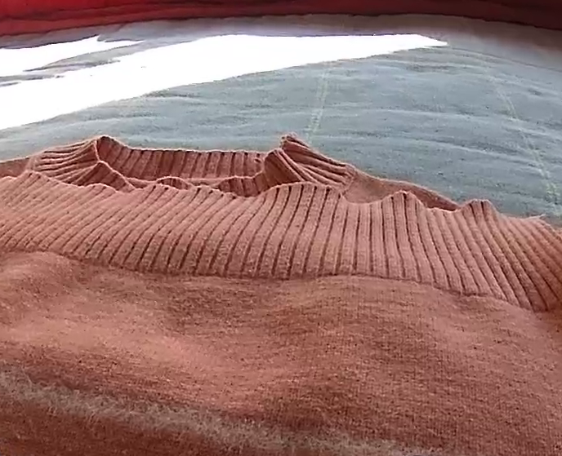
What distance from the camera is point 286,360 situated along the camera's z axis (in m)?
0.201

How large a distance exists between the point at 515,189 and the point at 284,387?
0.737ft

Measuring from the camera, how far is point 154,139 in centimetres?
42.6

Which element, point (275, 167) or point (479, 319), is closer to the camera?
point (479, 319)

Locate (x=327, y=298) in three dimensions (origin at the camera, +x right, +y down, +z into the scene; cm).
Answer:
(1.8, 2.6, 22.5)

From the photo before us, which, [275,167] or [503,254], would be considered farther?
[275,167]

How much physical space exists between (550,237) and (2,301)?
0.791 feet

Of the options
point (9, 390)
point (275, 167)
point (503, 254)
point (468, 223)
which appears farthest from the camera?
point (275, 167)

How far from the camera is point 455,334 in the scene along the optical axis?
0.690 ft

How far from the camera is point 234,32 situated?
0.699 m

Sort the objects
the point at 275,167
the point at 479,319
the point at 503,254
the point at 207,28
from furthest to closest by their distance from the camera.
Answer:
the point at 207,28 > the point at 275,167 > the point at 503,254 > the point at 479,319

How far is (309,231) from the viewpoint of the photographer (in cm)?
27.3

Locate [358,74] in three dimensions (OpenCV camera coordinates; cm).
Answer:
(7.3, -14.3, 55.0)

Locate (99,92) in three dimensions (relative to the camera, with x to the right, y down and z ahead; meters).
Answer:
(-0.166, -0.131, 0.546)

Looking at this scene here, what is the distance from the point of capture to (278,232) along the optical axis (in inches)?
10.62

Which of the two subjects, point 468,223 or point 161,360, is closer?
point 161,360

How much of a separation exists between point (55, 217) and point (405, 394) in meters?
0.198

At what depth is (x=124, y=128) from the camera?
1.481 feet

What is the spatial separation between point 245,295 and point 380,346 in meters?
0.060

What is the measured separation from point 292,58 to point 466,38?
0.222m

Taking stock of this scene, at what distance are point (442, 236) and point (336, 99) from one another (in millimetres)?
245

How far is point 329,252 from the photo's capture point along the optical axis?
250 mm

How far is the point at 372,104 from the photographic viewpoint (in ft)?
1.559
